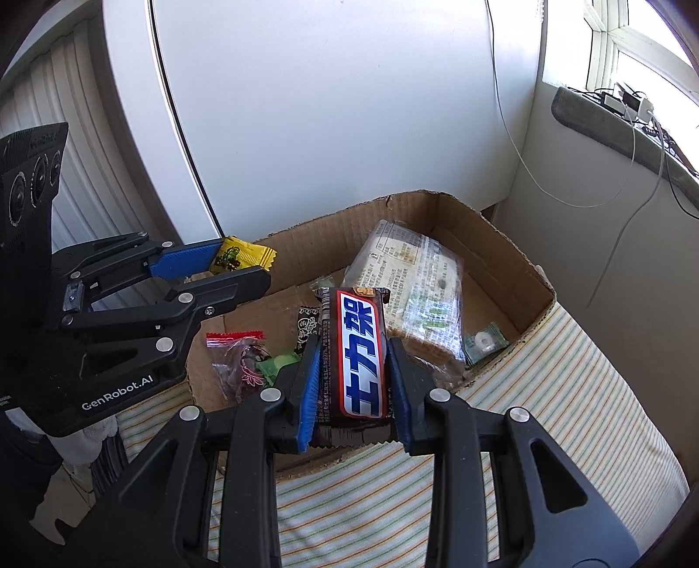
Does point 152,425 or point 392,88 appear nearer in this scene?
point 152,425

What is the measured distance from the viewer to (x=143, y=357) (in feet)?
0.223

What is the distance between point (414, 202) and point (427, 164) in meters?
0.145

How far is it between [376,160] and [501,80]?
0.936ft

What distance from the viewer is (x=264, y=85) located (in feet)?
0.616

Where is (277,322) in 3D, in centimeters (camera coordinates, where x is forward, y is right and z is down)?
(22.8, -6.4, 4.1)

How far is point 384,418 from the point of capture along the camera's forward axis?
91mm

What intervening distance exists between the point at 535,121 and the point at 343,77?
459mm

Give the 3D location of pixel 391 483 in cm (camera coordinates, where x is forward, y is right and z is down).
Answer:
(14.2, 2.8, 14.3)

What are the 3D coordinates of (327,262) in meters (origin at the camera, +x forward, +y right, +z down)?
(0.256, -0.022, -0.012)

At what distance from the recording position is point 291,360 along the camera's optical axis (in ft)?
0.602

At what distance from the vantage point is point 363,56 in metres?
0.209

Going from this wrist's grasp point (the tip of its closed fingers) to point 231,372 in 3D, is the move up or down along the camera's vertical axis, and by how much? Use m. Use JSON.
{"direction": "down", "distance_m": 0.031}

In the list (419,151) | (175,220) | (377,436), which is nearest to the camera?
(377,436)

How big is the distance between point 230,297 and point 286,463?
12.7 cm

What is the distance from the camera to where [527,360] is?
0.627 ft

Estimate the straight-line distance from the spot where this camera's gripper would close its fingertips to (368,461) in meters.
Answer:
0.096

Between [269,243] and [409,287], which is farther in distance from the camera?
[269,243]

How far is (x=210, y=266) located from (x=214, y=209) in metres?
0.129

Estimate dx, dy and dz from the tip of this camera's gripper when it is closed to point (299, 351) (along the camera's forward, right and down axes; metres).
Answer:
(0.073, -0.042, 0.023)

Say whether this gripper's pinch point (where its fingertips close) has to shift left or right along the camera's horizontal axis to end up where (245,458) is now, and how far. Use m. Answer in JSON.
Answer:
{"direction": "left", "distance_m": 0.027}

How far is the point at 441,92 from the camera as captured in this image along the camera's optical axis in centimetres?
28.3

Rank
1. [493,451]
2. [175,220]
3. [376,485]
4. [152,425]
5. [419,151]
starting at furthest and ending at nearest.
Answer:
1. [419,151]
2. [175,220]
3. [152,425]
4. [376,485]
5. [493,451]

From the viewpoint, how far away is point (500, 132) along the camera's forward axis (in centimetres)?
39.5

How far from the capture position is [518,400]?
6.70 inches

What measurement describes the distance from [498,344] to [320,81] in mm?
290

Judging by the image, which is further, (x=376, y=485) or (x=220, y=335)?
(x=220, y=335)
